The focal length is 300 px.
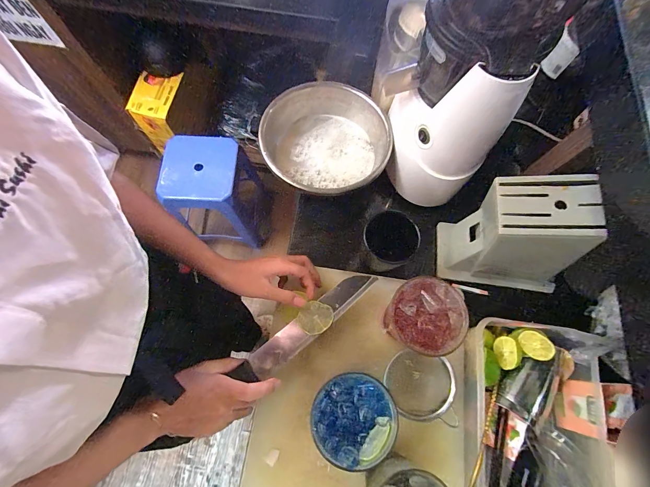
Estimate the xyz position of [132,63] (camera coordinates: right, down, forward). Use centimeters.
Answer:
(-66.3, -62.0, 102.3)

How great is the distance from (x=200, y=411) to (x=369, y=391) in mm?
193

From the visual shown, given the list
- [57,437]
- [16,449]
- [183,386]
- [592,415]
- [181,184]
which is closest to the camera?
[16,449]

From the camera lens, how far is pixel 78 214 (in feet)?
0.712

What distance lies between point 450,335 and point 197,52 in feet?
4.393

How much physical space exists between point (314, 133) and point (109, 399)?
0.481 m

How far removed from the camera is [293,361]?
0.436 metres

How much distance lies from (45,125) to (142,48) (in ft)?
3.584

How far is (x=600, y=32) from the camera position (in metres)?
0.519

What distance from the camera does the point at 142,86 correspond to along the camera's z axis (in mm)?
1040

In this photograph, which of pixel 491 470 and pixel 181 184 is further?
pixel 181 184

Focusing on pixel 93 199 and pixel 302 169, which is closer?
pixel 93 199

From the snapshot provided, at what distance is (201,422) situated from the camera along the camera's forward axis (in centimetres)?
33.9

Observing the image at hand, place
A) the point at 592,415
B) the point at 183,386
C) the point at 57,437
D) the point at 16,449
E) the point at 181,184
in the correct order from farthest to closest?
the point at 181,184 > the point at 592,415 > the point at 183,386 > the point at 57,437 > the point at 16,449

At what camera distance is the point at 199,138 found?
101.8 centimetres

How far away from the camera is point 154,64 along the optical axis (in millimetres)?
1042

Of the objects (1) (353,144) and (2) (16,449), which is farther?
(1) (353,144)

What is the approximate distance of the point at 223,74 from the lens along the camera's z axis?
1.201 meters

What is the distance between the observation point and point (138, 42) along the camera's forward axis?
1.001m

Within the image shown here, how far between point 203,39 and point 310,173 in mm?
968

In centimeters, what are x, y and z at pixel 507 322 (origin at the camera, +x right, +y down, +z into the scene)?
(25.5, 11.0, 41.5)

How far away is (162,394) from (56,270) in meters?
0.204

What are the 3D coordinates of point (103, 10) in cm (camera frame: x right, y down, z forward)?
(-69.1, -72.5, 92.5)
